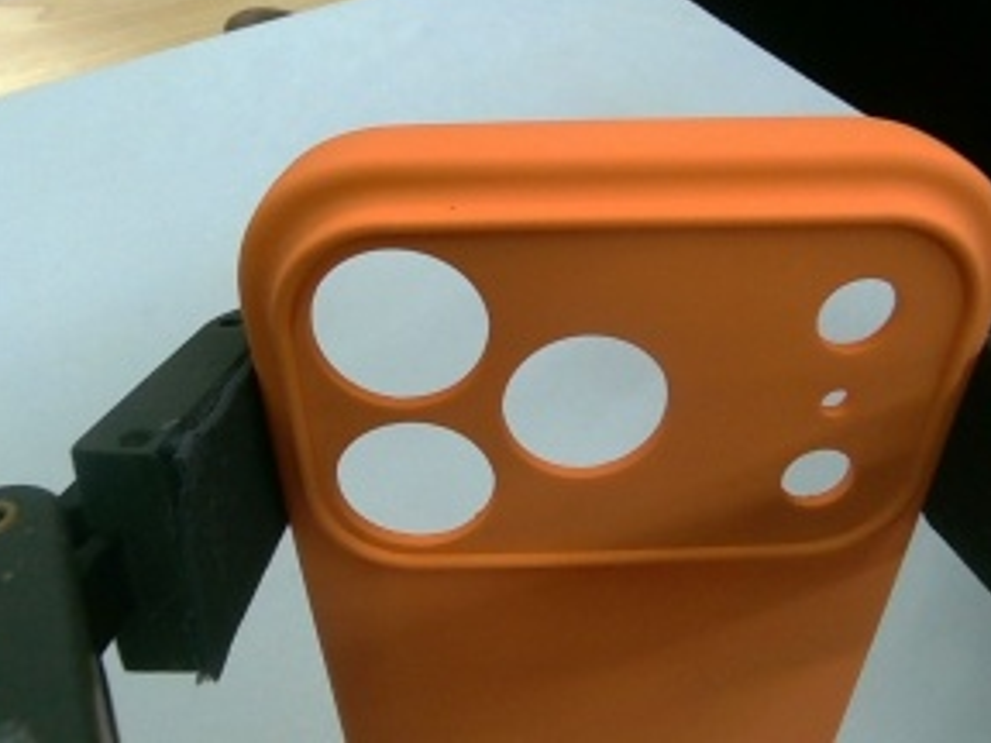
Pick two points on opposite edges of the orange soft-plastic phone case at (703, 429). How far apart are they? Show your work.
True span ≈ 6.7 cm
Endpoints: (273, 429), (947, 429)
Span in pixels = 947 - 273 = 674 px
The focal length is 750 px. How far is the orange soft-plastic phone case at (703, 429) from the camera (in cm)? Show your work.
Depth = focal length × true span / span in pixels = 750 × 6.7 / 674 = 7.5 cm
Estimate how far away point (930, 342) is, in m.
0.067
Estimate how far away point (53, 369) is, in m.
0.241
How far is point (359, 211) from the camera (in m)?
0.062
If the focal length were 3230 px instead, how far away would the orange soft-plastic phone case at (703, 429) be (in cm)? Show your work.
Depth = focal length × true span / span in pixels = 3230 × 6.7 / 674 = 32.1 cm
